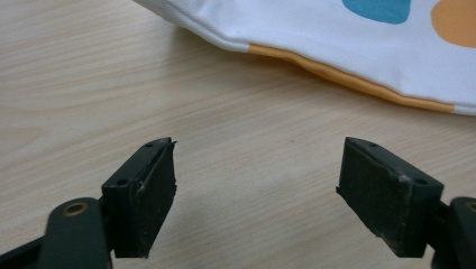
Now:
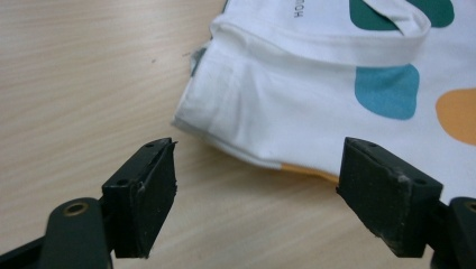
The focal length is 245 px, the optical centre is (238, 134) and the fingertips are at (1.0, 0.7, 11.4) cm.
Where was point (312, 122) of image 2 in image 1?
[292, 20]
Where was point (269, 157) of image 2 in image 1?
[236, 36]
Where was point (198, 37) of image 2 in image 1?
out of view
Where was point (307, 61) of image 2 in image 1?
out of view
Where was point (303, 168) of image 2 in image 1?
[275, 49]
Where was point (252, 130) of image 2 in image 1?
[220, 12]
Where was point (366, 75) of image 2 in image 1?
out of view
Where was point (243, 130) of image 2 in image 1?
[208, 7]
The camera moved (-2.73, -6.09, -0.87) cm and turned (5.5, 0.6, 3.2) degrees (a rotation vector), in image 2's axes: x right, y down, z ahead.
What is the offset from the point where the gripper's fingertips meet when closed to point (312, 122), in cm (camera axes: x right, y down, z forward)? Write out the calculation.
Match in image 1: (292, 20)
Lens distortion: small
Without the rotation = (292, 20) rotated by (-5.5, -0.6, -3.2) degrees = (282, 45)
Parallax in y = 45 - 122 = -77 px
Pixels from centre = 45 - 134 = -89 px
Depth = (focal length * move down - pixels from centre * move ahead) / parallax = (245 * (-6.09) - (-89) * (-0.87)) / (-77) = (-1492.05 - 77.43) / (-77) = -1569.48 / (-77) = 20.4 cm
Right of the camera = (x - centre x) * depth / focal length = (312 - 238) * 20.4 / 245 = 6.2 cm
Down from the camera = (y - centre y) * depth / focal length = (122 - 134) * 20.4 / 245 = -1.0 cm
From the fingertips = (right, down, depth) - fingertips = (6.2, -1.0, 20.4) - (1.0, 0.7, 11.4) = (5.2, -1.7, 9.0) cm
Between the fingers? no
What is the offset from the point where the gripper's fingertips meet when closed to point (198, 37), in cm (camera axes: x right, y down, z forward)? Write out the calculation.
Match in image 1: out of view, so can't triangulate
Depth: about 28.1 cm
Right of the camera: about -4.6 cm
Down from the camera: about -11.3 cm
From the fingertips = (right, down, depth) - fingertips = (-4.6, -11.3, 28.1) - (1.0, 0.7, 11.4) = (-5.6, -12.0, 16.7) cm
Between the fingers? no
